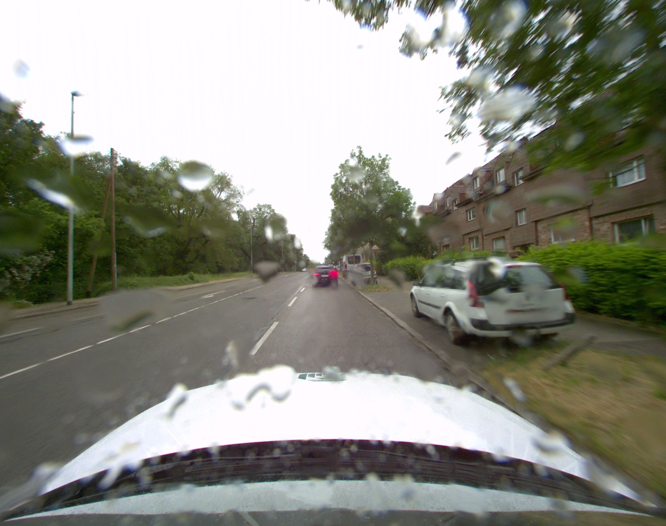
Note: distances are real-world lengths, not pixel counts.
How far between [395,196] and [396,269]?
25.9 ft

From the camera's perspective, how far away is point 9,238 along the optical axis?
38.1 ft

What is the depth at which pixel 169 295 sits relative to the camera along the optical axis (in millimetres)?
16948

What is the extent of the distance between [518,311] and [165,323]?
7.91 meters

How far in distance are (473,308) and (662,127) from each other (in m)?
3.00

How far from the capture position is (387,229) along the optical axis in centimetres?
1681

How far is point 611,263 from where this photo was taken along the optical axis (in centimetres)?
610

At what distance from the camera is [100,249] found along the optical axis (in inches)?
655

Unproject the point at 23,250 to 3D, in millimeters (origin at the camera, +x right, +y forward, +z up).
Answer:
(-14362, 12727, 579)

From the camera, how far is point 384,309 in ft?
31.7

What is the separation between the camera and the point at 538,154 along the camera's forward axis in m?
3.25

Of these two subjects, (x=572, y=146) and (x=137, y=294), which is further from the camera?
(x=137, y=294)

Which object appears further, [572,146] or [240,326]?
[240,326]

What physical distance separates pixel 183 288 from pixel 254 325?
60.6ft

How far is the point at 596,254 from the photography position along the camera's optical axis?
6625 millimetres

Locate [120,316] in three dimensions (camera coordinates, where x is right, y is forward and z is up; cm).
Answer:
(-683, 897, -171)

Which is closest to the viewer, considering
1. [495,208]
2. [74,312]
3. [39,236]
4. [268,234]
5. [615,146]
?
[615,146]

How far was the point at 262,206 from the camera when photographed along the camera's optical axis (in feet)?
257

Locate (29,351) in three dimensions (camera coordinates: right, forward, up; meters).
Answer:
(-5.71, 5.16, -1.65)

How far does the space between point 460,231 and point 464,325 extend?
27156mm

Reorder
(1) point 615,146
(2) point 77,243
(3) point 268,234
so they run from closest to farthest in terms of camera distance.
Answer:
(1) point 615,146 < (2) point 77,243 < (3) point 268,234

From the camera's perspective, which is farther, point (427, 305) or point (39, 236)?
point (39, 236)

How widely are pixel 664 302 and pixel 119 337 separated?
1043 centimetres
